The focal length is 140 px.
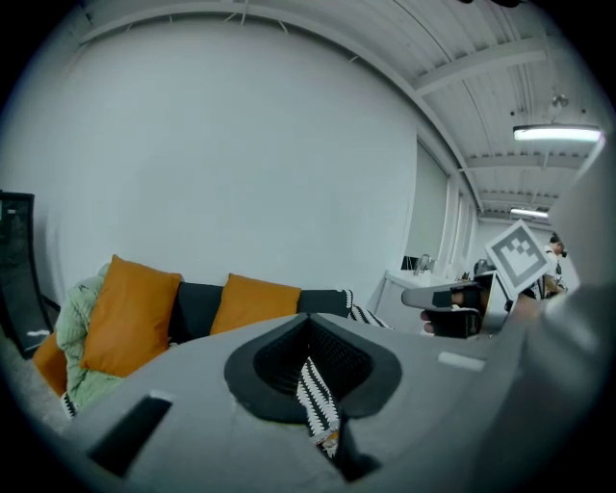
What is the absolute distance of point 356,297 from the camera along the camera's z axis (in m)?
1.133

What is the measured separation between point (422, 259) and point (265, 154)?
1750 mm

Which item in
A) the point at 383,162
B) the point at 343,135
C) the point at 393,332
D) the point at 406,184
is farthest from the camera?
the point at 406,184

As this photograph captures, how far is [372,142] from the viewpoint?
97.1cm

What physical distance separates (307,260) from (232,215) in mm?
512

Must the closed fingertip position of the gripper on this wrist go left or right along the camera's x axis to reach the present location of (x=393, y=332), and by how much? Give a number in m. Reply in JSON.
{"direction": "right", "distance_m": 0.042}

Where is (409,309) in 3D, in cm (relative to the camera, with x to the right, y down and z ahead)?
(82.1, 52.6, 98.6)

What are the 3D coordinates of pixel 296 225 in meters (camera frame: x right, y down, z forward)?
(-0.068, -0.114, 0.851)

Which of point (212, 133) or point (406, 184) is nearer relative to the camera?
point (212, 133)

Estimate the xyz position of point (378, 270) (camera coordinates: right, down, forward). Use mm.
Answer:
(613, 219, 1188)

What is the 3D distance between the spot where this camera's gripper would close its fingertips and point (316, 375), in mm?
735

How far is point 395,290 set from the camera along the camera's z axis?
1133 mm

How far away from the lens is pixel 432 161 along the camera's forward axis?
1.618 meters

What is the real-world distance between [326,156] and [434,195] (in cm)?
196.1

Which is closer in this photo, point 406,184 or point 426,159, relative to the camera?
point 406,184

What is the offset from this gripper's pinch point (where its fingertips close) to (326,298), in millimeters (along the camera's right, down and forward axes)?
(116, 313, 835)

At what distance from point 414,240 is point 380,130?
129.1cm

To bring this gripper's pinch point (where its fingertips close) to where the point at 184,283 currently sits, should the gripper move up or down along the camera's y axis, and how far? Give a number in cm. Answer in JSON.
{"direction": "down", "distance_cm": 15.8}

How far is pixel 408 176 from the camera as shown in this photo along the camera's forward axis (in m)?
1.188

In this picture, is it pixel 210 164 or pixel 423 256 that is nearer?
pixel 210 164

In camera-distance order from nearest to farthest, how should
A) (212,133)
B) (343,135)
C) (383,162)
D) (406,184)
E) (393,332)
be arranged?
(393,332)
(212,133)
(343,135)
(383,162)
(406,184)

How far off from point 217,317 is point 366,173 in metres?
1.290

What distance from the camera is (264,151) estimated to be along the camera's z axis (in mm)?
708

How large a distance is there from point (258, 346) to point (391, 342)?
7.0cm

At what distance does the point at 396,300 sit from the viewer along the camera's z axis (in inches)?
43.60

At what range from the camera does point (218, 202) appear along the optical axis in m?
0.671

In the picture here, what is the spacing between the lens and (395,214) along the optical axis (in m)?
1.167
